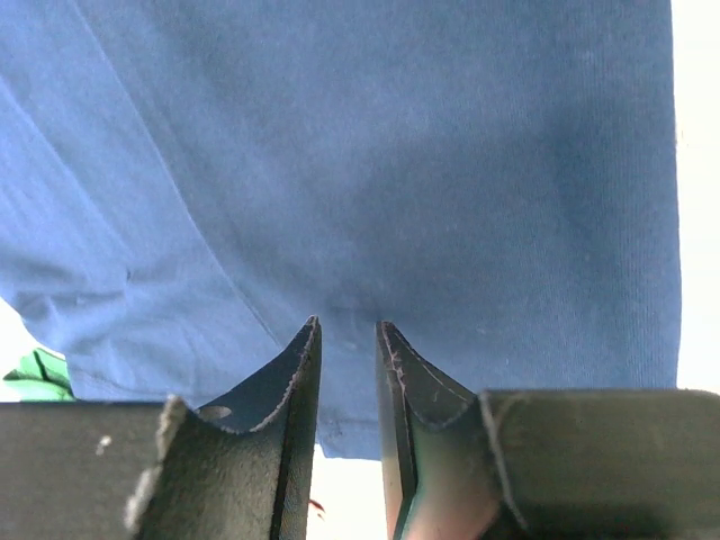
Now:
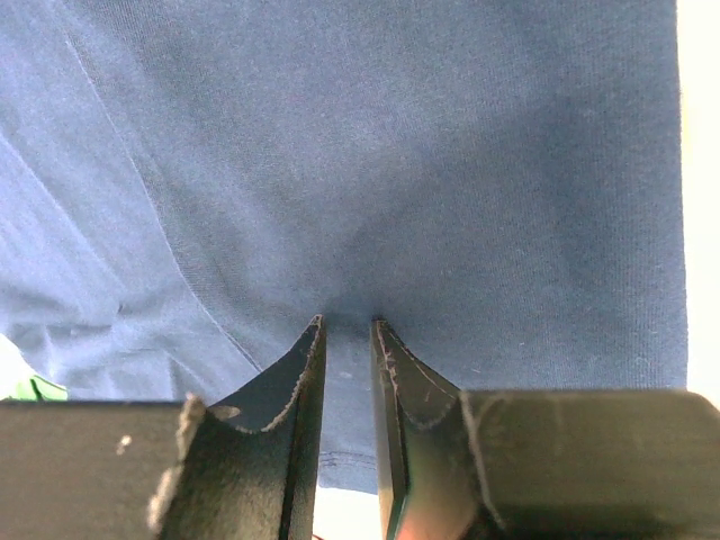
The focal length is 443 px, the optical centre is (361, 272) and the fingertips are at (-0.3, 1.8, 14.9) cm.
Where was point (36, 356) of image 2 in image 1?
[40, 325]
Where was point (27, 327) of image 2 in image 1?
[32, 297]
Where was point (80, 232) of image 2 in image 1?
[89, 198]
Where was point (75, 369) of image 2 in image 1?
[83, 337]
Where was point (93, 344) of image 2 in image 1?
[106, 311]
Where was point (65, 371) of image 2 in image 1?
[72, 339]
